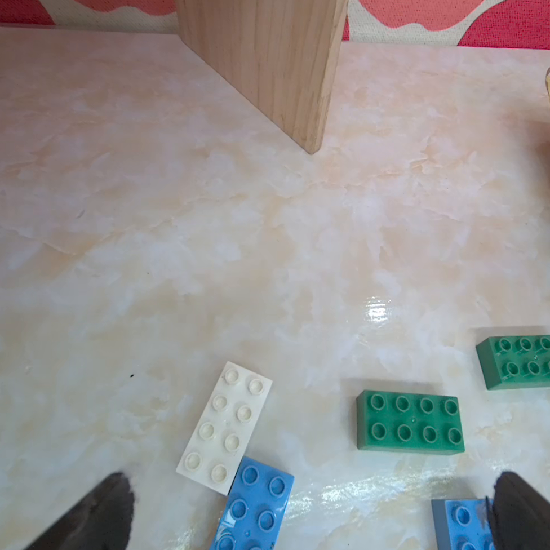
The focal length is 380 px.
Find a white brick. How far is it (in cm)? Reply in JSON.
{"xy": [226, 427], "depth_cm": 22.1}
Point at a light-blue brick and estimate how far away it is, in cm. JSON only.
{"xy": [247, 538], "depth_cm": 19.8}
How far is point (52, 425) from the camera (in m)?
0.227
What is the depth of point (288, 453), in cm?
23.7
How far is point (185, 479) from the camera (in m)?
0.224
